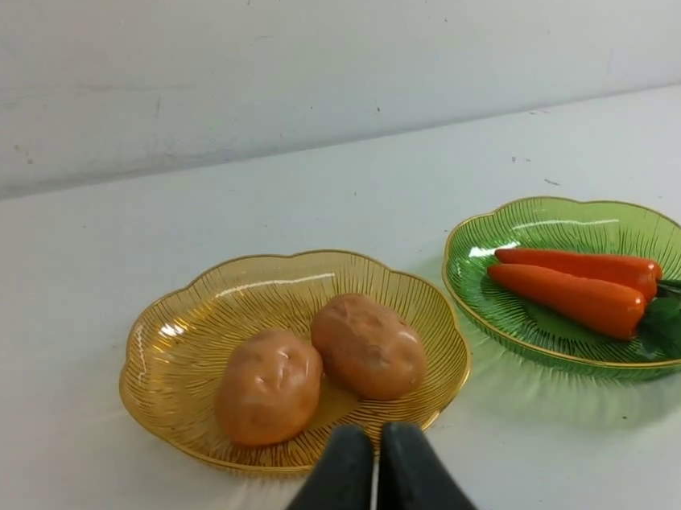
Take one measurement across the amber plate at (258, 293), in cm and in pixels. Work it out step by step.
True size ≈ 24.5 cm
Edge pixels: (130, 412), (450, 304)
Size in the image = √((450 − 130)² + (412 − 304)²) = 338 px
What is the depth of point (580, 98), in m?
1.05
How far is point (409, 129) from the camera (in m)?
0.96
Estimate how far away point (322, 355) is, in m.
0.52
